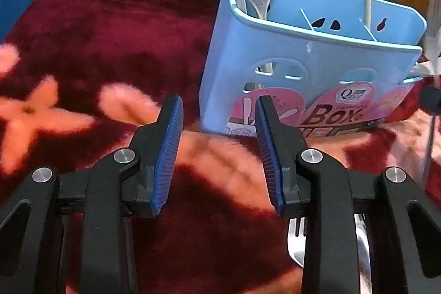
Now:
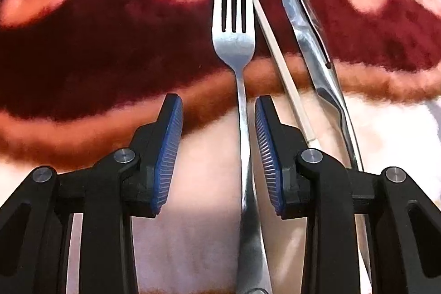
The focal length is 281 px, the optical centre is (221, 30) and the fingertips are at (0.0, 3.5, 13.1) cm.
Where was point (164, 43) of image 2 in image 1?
[247, 254]
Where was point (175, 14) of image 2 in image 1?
[257, 225]
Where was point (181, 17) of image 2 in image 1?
[262, 227]
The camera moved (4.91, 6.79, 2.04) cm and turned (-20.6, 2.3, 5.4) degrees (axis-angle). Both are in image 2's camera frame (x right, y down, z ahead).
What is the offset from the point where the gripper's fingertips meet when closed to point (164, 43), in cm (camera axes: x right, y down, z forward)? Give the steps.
Same point in image 1: (247, 254)
Lens distortion: too large to triangulate
Depth by eye ≈ 14.3 cm
Right of the camera = (x − centre x) × depth ÷ focal length = (164 − 221) × 14.3 ÷ 281 = -2.9 cm
Down from the camera = (y − centre y) × depth ÷ focal length = (43 − 30) × 14.3 ÷ 281 = 0.7 cm
From the fingertips = (right, down, depth) − fingertips = (-2.9, 0.7, 14.3) − (0.0, 3.5, 13.1) = (-2.9, -2.8, 1.2) cm
Is that point where the fingertips would close? no
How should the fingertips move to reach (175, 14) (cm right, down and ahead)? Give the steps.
Same point in image 1: (257, 225)
Lens distortion: too large to triangulate
Depth by eye ≈ 15.4 cm
Right of the camera = (x − centre x) × depth ÷ focal length = (175 − 221) × 15.4 ÷ 281 = -2.5 cm
Down from the camera = (y − centre y) × depth ÷ focal length = (14 − 30) × 15.4 ÷ 281 = -0.9 cm
From the fingertips = (right, down, depth) − fingertips = (-2.5, -0.9, 15.4) − (0.0, 3.5, 13.1) = (-2.5, -4.4, 2.3) cm
Is that point where the fingertips would close? no
